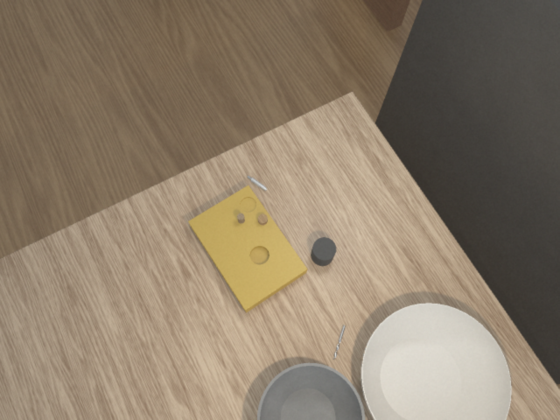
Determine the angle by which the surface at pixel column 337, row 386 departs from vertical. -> approx. 28 deg
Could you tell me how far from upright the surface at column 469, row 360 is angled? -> approx. 42 deg
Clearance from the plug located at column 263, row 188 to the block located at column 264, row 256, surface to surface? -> approx. 1.8 cm
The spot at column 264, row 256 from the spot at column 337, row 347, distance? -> approx. 22.0 cm
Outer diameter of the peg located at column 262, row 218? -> approx. 1.9 cm
